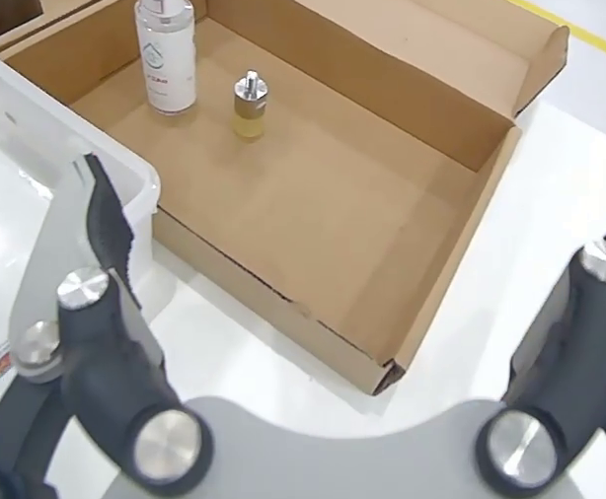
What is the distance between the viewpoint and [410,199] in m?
0.39

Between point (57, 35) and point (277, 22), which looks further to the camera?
point (277, 22)

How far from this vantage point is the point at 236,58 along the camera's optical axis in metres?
0.43

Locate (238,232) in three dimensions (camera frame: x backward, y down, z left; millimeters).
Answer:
(-355, -13, 46)

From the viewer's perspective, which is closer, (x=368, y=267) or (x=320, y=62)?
(x=368, y=267)

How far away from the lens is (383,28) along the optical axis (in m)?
0.41

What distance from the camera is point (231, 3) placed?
42.7 centimetres

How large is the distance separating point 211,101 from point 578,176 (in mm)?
346

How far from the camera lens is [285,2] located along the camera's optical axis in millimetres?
392

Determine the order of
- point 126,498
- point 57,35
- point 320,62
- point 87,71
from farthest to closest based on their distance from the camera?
1. point 320,62
2. point 87,71
3. point 57,35
4. point 126,498

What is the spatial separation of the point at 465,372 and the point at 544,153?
0.23m

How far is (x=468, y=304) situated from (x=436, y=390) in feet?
0.21

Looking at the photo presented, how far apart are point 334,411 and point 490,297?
0.14 metres

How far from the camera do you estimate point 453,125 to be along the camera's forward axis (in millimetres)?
384

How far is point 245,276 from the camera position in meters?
0.29

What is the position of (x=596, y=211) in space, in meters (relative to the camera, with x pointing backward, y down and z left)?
(-0.396, -0.028, -0.261)

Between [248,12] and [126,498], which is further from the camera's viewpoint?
[248,12]

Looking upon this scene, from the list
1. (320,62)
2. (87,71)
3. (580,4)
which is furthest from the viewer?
(580,4)

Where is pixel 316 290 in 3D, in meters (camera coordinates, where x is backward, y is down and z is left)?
(-0.342, 0.027, -0.009)

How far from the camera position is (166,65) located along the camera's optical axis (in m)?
0.35

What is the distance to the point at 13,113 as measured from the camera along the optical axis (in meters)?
0.31

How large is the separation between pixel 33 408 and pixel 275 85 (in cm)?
37.7

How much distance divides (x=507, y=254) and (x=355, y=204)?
0.13m
